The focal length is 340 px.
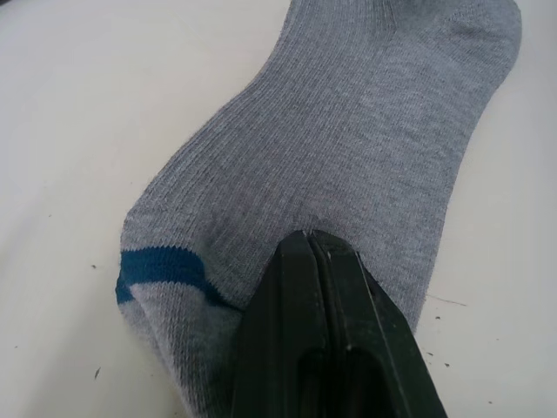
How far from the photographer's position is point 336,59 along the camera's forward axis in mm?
117

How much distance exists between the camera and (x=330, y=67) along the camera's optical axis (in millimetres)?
115

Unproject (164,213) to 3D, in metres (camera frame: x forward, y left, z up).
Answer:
(0.081, 0.027, -0.001)

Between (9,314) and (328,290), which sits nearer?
(328,290)

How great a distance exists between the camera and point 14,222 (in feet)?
0.336

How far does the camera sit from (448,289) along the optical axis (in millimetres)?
95

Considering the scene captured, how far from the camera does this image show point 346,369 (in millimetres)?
57

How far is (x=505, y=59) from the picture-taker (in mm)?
129

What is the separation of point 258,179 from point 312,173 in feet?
0.053

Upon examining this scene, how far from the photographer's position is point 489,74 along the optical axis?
127 mm

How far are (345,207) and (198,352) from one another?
0.178 feet

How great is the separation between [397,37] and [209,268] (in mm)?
103

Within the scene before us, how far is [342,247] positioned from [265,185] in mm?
30

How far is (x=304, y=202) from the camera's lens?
96 millimetres

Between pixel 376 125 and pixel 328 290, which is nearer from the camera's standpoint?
pixel 328 290

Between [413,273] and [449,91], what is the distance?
0.067 meters

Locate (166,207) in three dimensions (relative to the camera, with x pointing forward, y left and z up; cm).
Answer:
(8.2, 2.7, 0.0)

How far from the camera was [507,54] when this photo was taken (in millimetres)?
129

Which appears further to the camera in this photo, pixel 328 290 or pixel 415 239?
pixel 415 239

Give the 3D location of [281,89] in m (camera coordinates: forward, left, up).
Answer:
(0.109, -0.001, 0.038)
